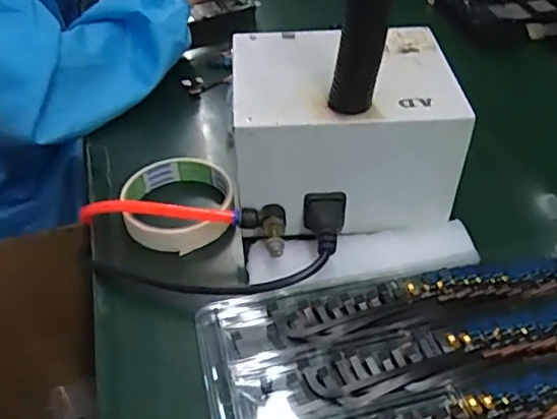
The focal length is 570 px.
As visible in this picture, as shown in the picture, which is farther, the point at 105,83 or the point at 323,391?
the point at 105,83

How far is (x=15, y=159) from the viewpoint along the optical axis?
646 millimetres

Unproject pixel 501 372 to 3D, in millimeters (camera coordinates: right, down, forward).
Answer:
(129, 94, 330)

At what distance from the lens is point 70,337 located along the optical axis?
807 millimetres

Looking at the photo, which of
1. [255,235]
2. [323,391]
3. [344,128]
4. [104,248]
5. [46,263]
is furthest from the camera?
[46,263]

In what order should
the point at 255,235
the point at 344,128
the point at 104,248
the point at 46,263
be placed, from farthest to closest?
the point at 46,263 → the point at 104,248 → the point at 255,235 → the point at 344,128

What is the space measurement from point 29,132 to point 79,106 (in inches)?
1.93

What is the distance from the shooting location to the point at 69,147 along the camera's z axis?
665 millimetres

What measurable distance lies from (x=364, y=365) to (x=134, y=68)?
14.32 inches

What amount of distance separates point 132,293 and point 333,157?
0.540 ft

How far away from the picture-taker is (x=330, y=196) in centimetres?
39.4

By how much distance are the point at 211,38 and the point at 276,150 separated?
324mm

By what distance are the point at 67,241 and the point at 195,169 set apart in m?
0.327

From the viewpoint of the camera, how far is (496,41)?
625 millimetres

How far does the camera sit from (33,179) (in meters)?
0.670

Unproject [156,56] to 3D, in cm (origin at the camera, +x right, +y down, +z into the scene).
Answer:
(-11.8, -14.7, 55.0)

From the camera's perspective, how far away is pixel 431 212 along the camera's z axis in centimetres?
41.1

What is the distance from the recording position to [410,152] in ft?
1.227

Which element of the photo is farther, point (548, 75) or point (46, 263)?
point (46, 263)

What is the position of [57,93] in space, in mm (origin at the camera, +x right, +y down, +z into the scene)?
(-193, -101, 499)

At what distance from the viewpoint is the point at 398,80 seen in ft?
1.245

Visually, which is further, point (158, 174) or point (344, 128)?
point (158, 174)

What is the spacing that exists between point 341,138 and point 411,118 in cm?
4.5
